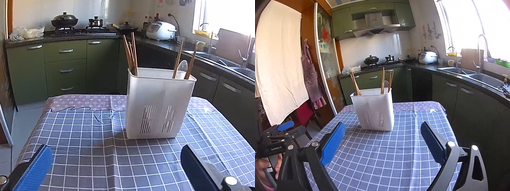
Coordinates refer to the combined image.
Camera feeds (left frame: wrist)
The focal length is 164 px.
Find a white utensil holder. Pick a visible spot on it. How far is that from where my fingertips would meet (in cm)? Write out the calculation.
Where the fingertips would meet: pixel (115, 144), depth ≈ 13.1 cm
White utensil holder: pixel (160, 105), depth ≈ 33.6 cm
Ahead = object depth - fingertip depth = 33.6 - 13.1 = 20.5 cm
Right of the fingertips ≈ 9.4 cm
Down from the fingertips ≈ -2.7 cm
Straight-line distance = sqrt(ahead^2 + right^2 + down^2) = sqrt(20.5^2 + 9.4^2 + (-2.7)^2) = 22.7 cm
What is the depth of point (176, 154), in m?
0.339
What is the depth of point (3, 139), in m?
1.153
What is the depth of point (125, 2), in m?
2.145
